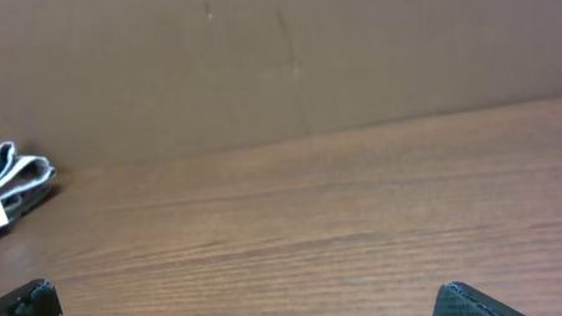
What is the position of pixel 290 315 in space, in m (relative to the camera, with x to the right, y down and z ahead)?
(0.007, 0.130, 0.335)

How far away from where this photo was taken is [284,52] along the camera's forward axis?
0.583 metres

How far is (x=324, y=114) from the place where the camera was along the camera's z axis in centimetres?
62.5

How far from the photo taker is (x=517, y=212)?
0.382 metres

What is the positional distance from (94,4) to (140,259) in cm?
39.5

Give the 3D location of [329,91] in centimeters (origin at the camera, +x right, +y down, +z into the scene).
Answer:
(7.0, -9.9, 60.4)

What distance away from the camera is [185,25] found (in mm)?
583

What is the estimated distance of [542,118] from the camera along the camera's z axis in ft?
1.699

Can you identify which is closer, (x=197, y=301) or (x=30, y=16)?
(x=197, y=301)

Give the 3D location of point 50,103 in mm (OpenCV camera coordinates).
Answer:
(-424, -100, 700)

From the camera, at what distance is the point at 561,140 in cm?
46.5

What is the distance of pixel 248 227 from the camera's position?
1.521 ft

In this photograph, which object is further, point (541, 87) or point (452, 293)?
point (541, 87)

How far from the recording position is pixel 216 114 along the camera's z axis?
0.655m

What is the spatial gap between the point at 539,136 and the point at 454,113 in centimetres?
12.3

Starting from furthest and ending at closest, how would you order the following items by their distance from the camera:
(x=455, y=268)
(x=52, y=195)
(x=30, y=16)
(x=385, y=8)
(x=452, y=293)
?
(x=52, y=195) → (x=30, y=16) → (x=385, y=8) → (x=455, y=268) → (x=452, y=293)

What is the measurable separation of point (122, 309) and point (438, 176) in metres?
0.364

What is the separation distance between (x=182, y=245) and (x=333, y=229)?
0.573ft

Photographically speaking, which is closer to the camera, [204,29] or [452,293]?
[452,293]

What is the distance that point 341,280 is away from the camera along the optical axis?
1.169 feet

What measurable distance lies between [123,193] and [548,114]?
60.4cm

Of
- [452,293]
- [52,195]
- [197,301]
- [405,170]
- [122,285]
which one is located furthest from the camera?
[52,195]

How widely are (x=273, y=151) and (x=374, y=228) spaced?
10.05 inches
